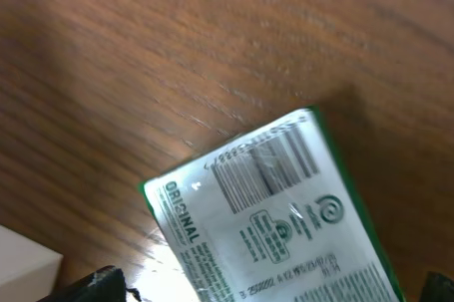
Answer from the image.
Required end-effector translation to the box seen at [258, 213] in centimetres?
0.2 cm to the left, 2.8 cm up and 0.0 cm back.

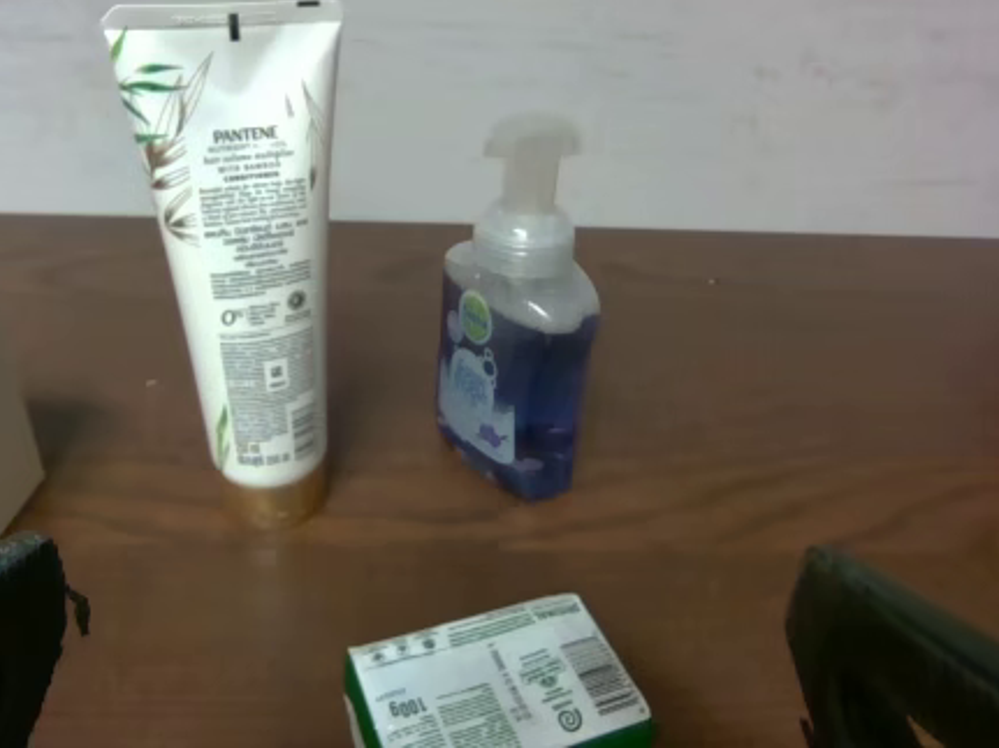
Required end-effector translation to the Pantene tube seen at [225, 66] in centimetres?
6.3 cm to the left, 4.7 cm up and 18.4 cm forward.

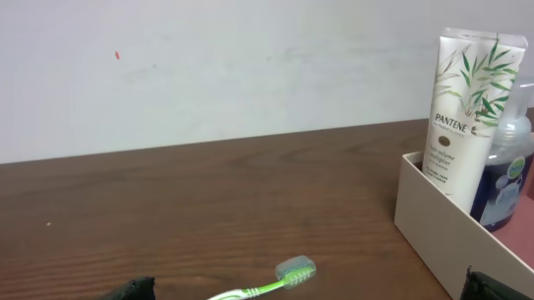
Required end-effector translation to the Pantene tube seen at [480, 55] in centimetres?
13.4 cm to the right, 5.0 cm up and 18.4 cm forward.

